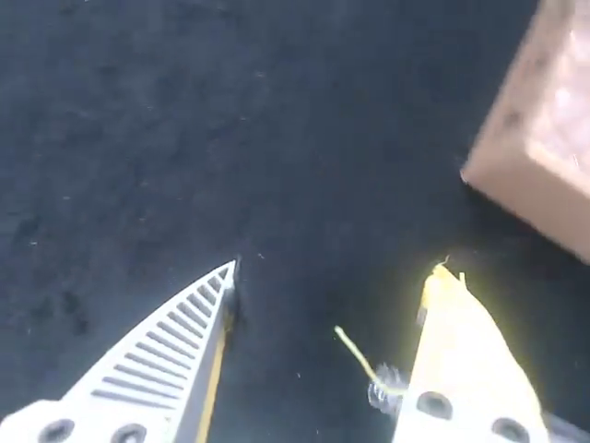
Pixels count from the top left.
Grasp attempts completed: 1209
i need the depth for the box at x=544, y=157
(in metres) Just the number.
0.18
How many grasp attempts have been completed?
1209 grasp attempts
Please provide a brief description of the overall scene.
Two pale, pointed gripper fingers extend from the bottom of the view over a dark surface, and the right one is tinted bright yellow. A thin yellowish-green strand lies between them. Part of a tan, box-like object with a pale top or interior is visible at the upper right.
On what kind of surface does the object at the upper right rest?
A dark, nearly black surface
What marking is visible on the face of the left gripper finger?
A row of dark parallel stripes
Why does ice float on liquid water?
Ice floats because it is less dense than liquid water.
